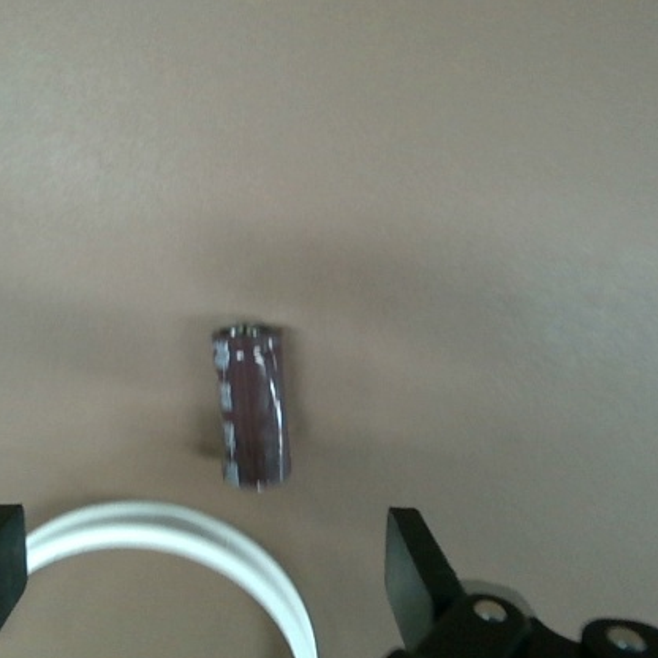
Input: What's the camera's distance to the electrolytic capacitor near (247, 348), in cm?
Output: Around 24.3 cm.
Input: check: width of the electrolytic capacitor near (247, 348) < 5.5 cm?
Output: yes
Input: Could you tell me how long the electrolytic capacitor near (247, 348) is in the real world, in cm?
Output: My estimate is 6.8 cm.
